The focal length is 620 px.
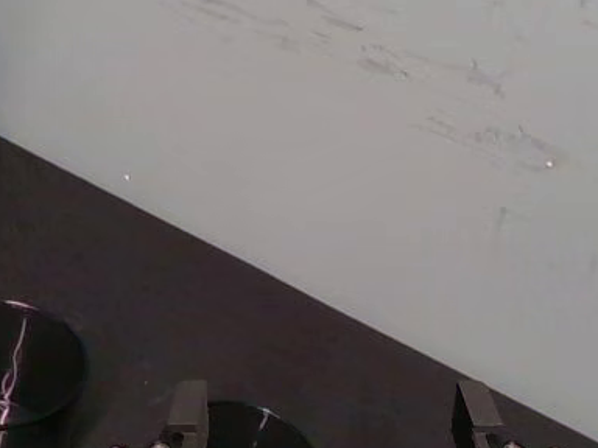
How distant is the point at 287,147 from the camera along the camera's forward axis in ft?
1.365

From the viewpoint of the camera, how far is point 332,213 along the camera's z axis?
423 millimetres

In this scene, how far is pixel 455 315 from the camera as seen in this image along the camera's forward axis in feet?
1.375

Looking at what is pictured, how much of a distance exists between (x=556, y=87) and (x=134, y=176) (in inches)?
11.77

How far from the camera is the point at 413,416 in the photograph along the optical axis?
36.6cm

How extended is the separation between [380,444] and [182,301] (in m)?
0.146

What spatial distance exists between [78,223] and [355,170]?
0.626 ft

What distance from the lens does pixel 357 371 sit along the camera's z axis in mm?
383

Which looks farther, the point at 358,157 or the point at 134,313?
the point at 358,157

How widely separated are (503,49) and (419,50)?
0.049 m

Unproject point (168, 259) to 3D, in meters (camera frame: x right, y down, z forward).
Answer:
(-0.088, 0.024, 0.418)

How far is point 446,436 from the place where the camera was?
360 millimetres

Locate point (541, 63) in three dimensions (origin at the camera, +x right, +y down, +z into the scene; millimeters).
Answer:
(139, -93, 348)

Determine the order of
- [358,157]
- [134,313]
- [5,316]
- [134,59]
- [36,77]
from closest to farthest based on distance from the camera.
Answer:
1. [5,316]
2. [134,313]
3. [358,157]
4. [134,59]
5. [36,77]

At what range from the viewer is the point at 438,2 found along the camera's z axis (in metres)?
0.354

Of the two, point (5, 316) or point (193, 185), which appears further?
point (193, 185)

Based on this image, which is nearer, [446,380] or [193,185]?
[446,380]

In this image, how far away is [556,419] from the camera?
0.420m

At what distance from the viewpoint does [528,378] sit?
41.7 cm

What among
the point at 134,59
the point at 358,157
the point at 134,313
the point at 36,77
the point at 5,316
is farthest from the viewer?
the point at 36,77

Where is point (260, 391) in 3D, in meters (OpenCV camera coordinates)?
(-0.021, 0.092, 0.340)

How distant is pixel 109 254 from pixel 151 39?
15.0 centimetres

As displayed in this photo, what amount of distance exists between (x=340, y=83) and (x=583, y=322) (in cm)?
22.0
